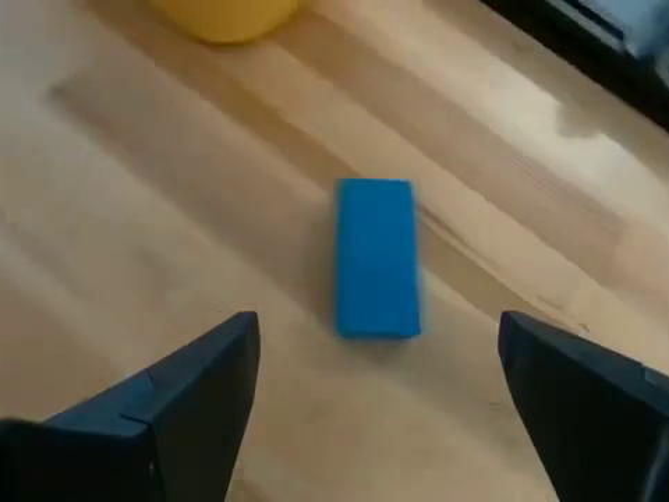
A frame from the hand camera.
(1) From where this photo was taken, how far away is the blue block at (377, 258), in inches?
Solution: 6.6
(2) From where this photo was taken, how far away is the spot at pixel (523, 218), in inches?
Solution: 7.9
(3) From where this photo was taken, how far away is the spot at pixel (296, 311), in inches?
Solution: 6.8
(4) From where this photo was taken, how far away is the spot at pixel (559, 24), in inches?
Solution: 8.8
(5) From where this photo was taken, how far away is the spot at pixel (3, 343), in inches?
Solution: 6.1
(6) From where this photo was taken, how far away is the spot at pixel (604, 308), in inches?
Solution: 7.6
